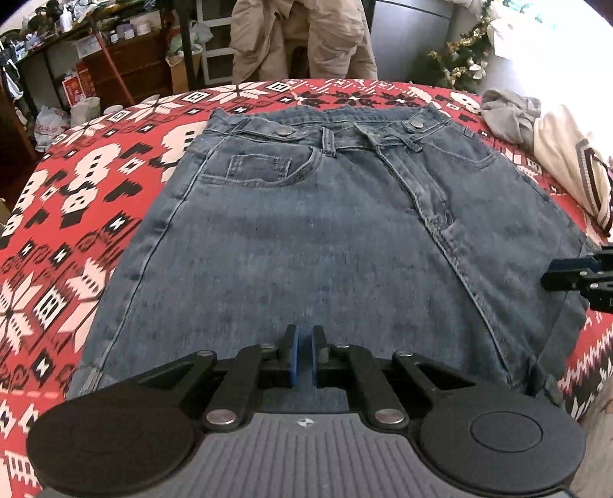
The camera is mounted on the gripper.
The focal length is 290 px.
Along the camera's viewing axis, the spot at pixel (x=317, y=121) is 0.31 metres out.
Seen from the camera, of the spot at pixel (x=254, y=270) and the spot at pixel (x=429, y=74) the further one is the spot at pixel (x=429, y=74).
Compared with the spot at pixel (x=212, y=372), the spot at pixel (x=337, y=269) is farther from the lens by 0.11 metres.
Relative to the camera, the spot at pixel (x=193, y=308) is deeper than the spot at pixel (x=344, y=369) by 0.08 metres.
